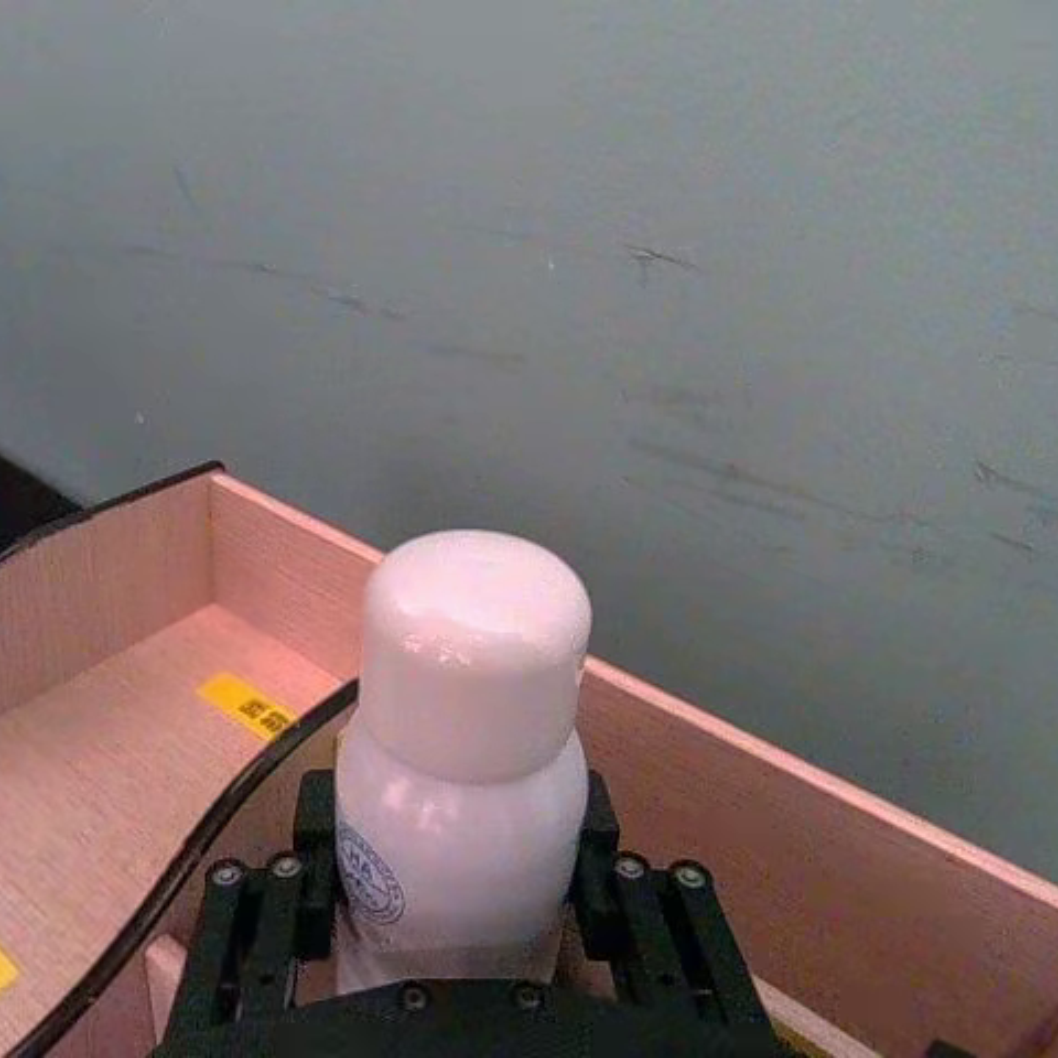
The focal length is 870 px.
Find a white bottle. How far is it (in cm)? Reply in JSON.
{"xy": [461, 706], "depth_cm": 11.8}
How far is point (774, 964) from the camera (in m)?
0.22
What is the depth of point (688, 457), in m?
0.28
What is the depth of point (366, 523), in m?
0.39
